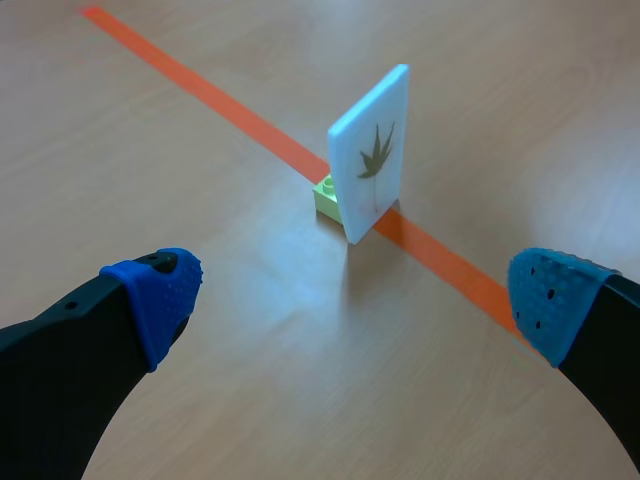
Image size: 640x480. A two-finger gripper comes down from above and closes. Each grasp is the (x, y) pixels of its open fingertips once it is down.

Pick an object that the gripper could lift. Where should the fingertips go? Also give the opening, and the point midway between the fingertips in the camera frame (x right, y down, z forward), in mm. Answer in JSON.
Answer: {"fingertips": [[325, 197], [411, 109]], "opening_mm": 74, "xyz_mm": [24, -49, 197]}

